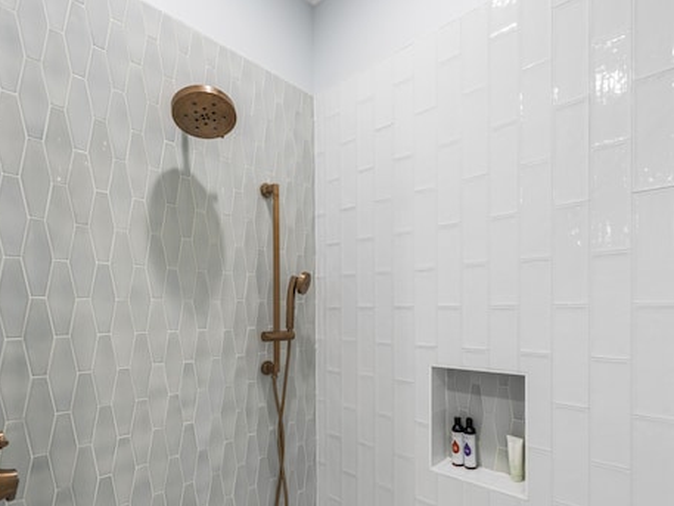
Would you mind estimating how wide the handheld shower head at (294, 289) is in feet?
0.2
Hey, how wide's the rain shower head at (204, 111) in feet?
0.6
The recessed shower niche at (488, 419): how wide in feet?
1.0
